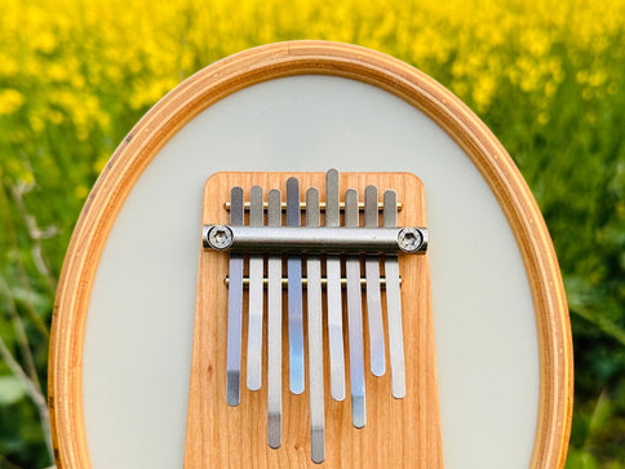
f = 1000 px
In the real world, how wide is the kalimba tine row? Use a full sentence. The real width of the kalimba tine row is roughly 5.7 cm.
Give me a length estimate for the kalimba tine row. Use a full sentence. Along its longest axis, the kalimba tine row measures 9.7 cm.
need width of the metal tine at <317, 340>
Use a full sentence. A gripper closing on the metal tine at <317, 340> needs an opening of about 0.4 cm.
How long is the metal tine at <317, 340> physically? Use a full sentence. At its longest, the metal tine at <317, 340> measures roughly 9.1 cm.
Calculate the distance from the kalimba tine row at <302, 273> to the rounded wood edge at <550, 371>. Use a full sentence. distance from the kalimba tine row at <302, 273> to the rounded wood edge at <550, 371> is roughly 9.1 cm
